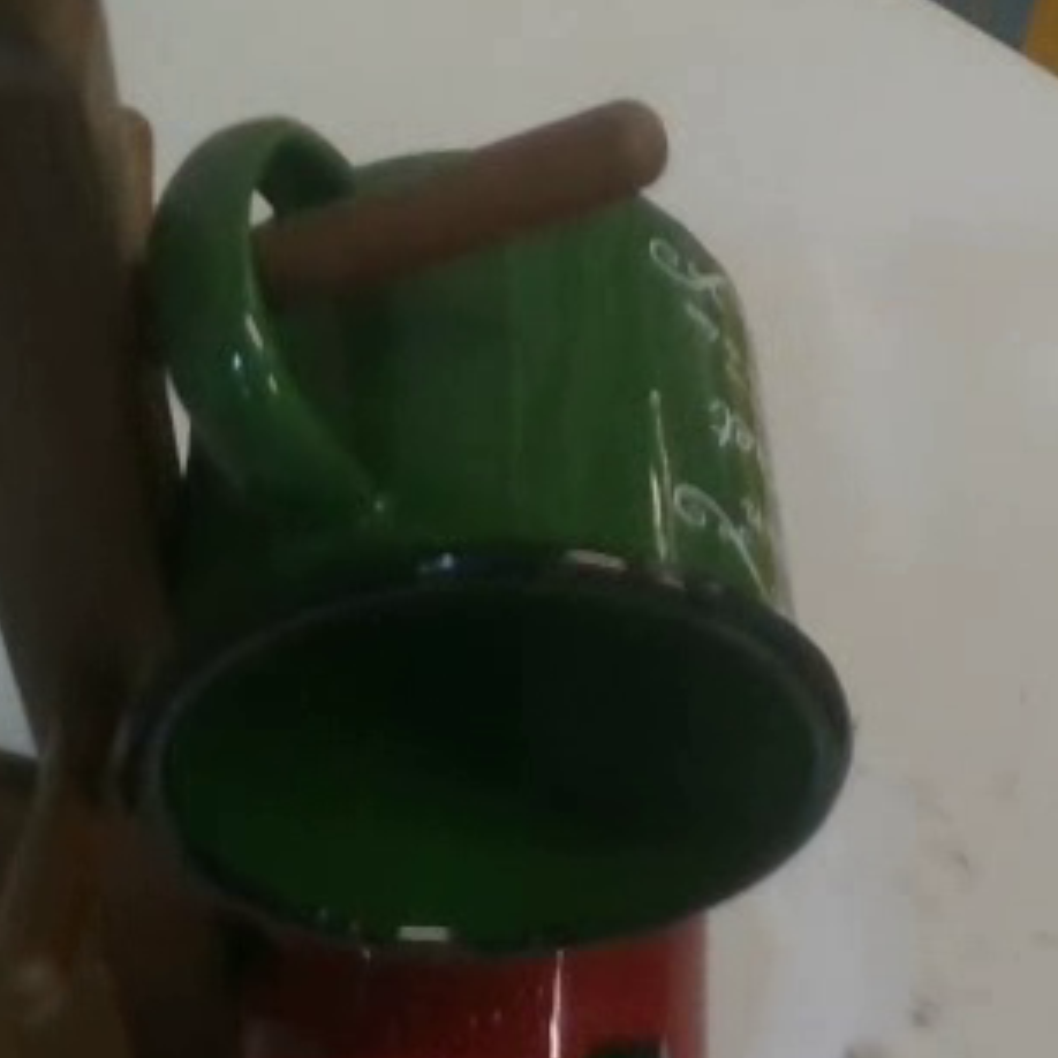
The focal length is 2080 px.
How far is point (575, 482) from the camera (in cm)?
24.1
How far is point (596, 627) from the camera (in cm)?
30.6
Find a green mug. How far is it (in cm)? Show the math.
Pixel: (499, 589)
Edges: (176, 529), (781, 552)
Span in the image = sqrt((781 - 176)^2 + (552 - 529)^2) = 605 px
Physical span: about 7.4 cm
Distance from the camera = focal length * physical span / span in the image = 2080 * 7.4 / 605 = 25.4 cm
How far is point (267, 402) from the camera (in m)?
0.228
